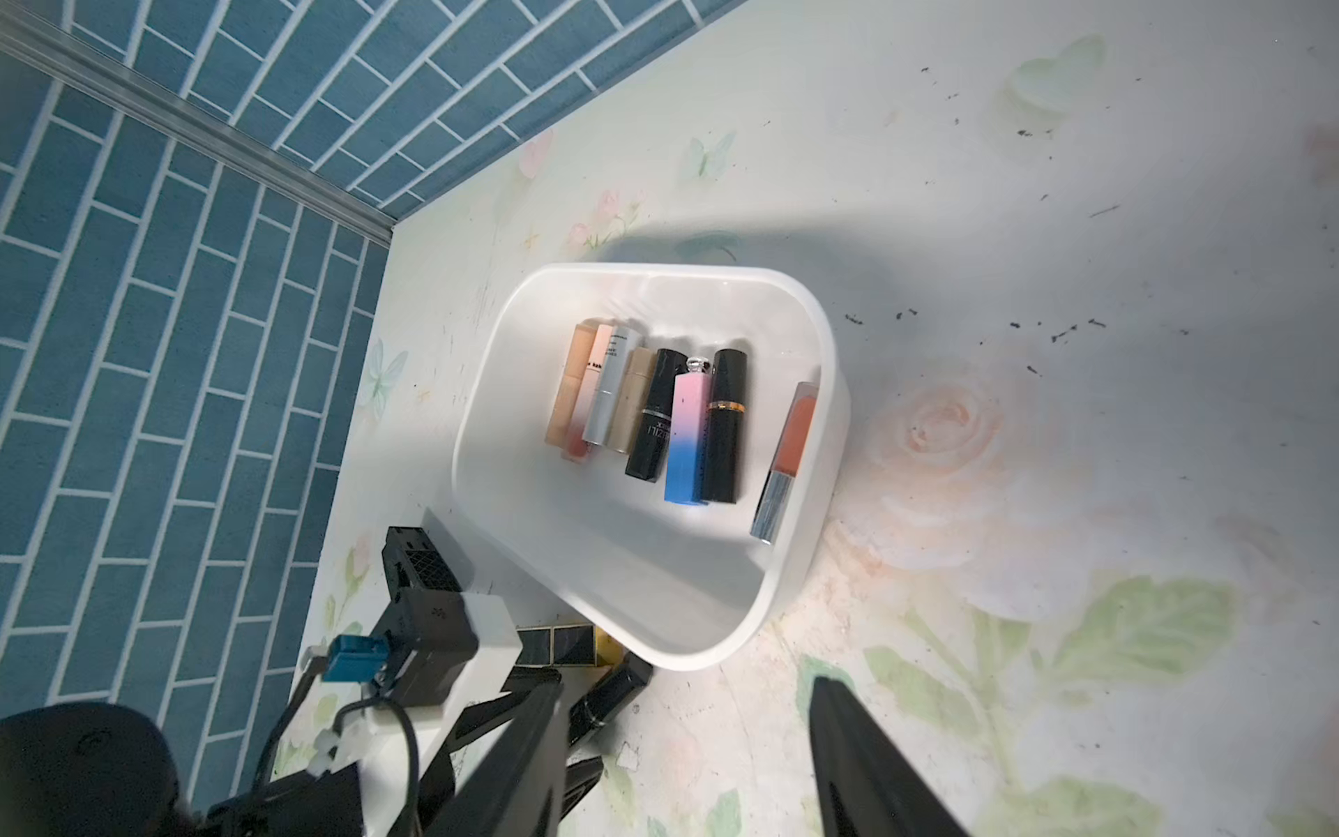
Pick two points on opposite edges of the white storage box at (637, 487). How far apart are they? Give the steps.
Real span ≈ 16.7 cm
Endpoints: (596, 622), (706, 266)
Span in the image = √((706 − 596)² + (622 − 266)²) = 373 px
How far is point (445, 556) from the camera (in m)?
0.421
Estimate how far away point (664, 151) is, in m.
0.368
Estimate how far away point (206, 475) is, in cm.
55.0
